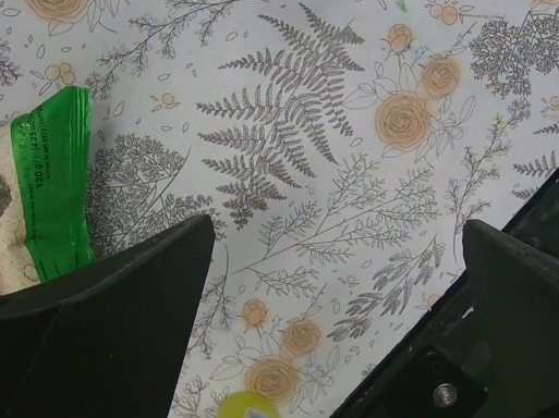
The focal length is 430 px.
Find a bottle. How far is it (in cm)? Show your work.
Position in the image: (245, 412)
Edges: (218, 412), (277, 412)
Size in the image = 277 - 218 = 59 px
True size ~ 4.3 cm
Distance = focal length * true size / size in the image = 430 * 4.3 / 59 = 31.3 cm
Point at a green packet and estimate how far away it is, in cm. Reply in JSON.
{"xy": [51, 134], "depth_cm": 22.6}
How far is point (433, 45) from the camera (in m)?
0.297
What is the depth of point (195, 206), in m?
0.293
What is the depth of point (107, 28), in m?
0.270
